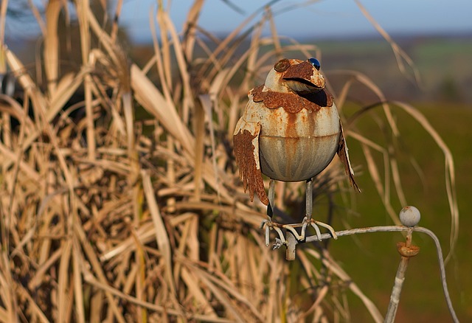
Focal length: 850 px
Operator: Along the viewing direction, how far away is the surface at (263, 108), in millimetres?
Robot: 987 millimetres
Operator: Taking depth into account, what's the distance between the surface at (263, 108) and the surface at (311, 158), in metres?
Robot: 0.080 metres
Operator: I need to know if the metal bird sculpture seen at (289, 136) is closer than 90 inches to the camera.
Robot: yes
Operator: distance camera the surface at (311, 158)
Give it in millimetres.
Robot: 982 millimetres
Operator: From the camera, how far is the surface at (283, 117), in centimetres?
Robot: 97.5 centimetres
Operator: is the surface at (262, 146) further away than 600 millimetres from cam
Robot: yes
